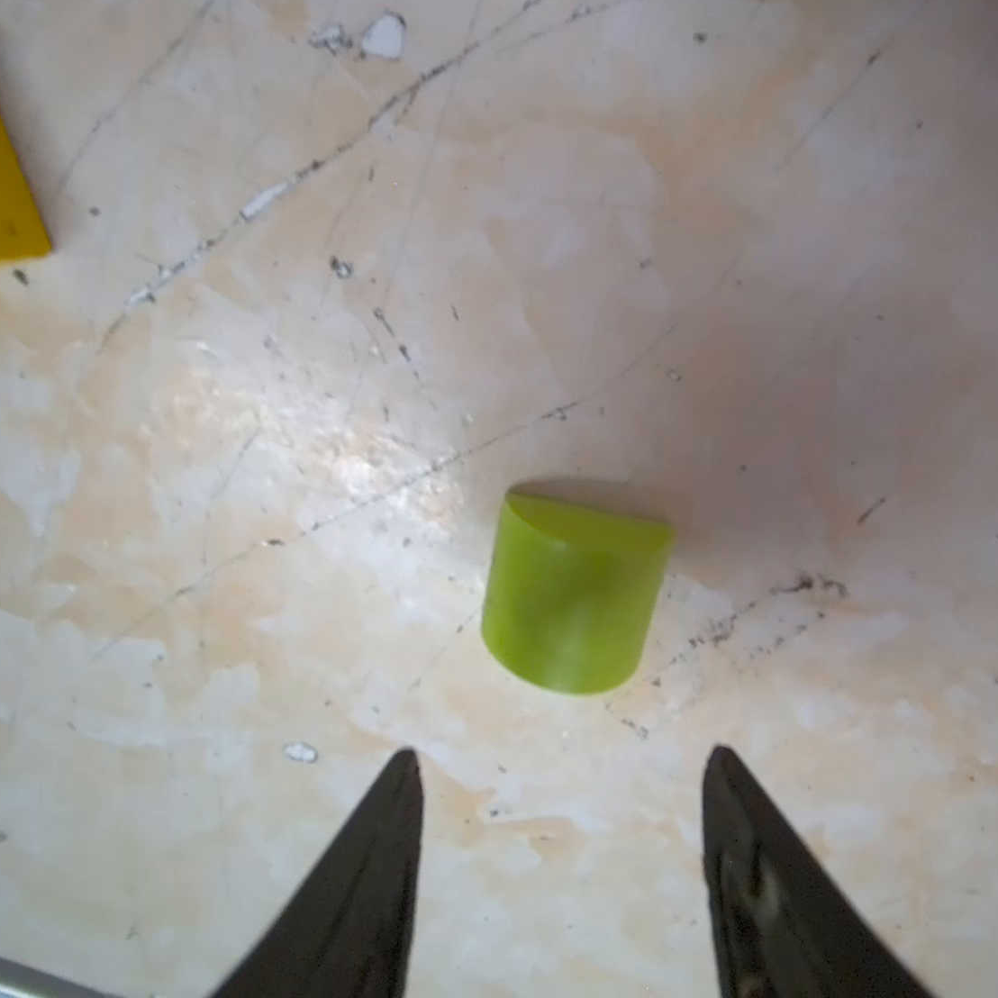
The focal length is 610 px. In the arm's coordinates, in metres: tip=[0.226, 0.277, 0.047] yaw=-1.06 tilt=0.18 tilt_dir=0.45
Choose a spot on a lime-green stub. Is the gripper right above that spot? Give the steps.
Lime-green stub: pixel (576, 572)
Spot straight below the gripper: (552, 691)
Error right in the picture ≈ 0.004 m
Error up in the picture ≈ 0.024 m
Picture right, in the arm's axes = (cos(yaw), sin(yaw)) = (cos(-1.06), sin(-1.06)) = (0.489, -0.872)
Picture up, in the arm's axes = (-sin(yaw), cos(yaw)) = (0.872, 0.489)
Move = error right · picture right + error up · picture up = 0.004 · (0.489, -0.872) + 0.024 · (0.872, 0.489) = (0.023, 0.008) m
Goal = tip + move = (0.226, 0.277) + (0.023, 0.008) = (0.249, 0.285) m
Distance to move = √(0.023² + 0.008²) = 0.024 m
Lined up (within 0.02 m)? 0.024 ≥ 0.02, so no
